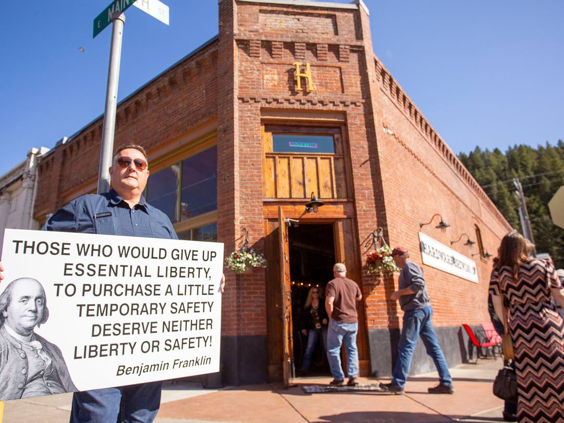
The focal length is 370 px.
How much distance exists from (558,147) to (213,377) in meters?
80.2

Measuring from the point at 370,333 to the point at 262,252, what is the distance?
247 cm

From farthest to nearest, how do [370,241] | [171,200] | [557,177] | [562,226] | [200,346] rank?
1. [557,177]
2. [171,200]
3. [370,241]
4. [562,226]
5. [200,346]

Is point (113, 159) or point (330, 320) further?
point (330, 320)

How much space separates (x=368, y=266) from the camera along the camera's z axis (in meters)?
6.92

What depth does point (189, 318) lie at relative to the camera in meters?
2.28

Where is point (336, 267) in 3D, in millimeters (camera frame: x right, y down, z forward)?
(907, 922, 6061)

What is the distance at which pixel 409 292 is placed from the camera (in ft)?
16.6

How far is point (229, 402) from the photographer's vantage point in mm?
4896

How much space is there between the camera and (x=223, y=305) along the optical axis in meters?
6.69

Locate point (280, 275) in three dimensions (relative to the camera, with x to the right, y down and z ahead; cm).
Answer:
(-3, 115, 660)

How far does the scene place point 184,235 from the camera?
28.0 ft

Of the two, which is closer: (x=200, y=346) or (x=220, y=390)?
(x=200, y=346)

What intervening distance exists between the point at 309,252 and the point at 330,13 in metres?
6.98

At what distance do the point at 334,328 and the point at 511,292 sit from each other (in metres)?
2.87

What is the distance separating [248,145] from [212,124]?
1.40m

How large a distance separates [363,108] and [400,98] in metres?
2.72

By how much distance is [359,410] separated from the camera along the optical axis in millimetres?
4127

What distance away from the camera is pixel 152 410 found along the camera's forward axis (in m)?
2.10

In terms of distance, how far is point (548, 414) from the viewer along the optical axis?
3.01 metres

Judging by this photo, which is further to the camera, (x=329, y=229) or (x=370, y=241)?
(x=329, y=229)

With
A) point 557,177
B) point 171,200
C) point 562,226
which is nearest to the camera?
point 562,226

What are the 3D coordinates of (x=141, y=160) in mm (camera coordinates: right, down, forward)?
(-928, -337, 2416)
